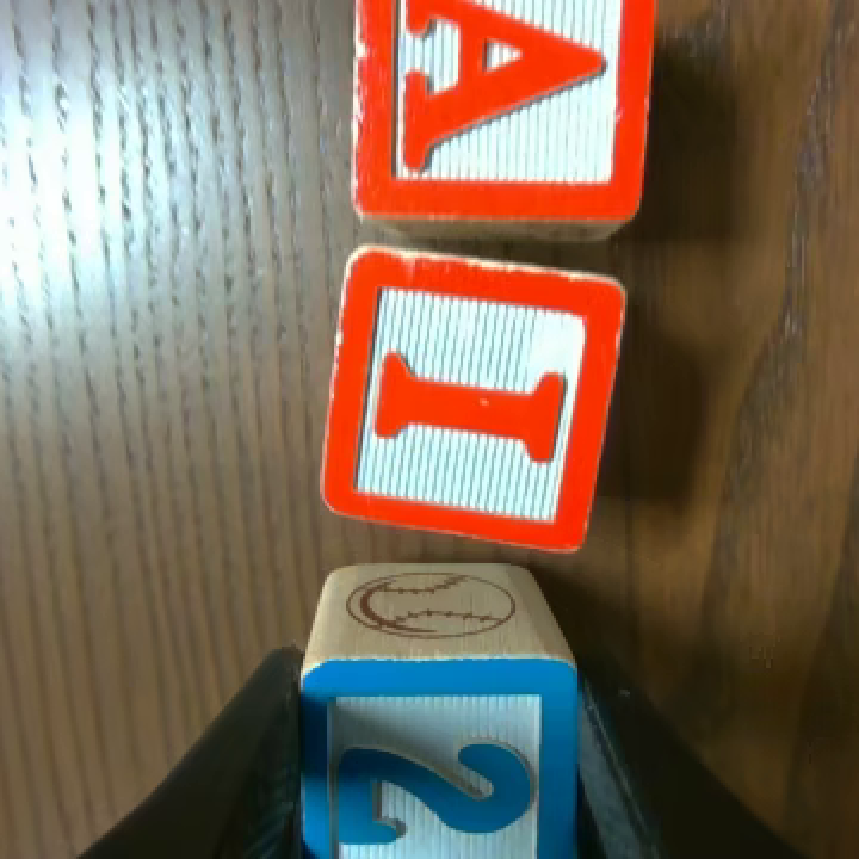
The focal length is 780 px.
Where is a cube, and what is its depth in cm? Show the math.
Location: (437, 666)
Endpoints: (301, 712), (576, 712)
Apparent span = 576 - 301 = 275 px
True span ≈ 2.9 cm
Depth = focal length · true span / apparent span = 780 · 2.9 / 275 = 8.2 cm
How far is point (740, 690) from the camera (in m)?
0.115
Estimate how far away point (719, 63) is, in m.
0.102
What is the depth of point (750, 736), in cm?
11.6
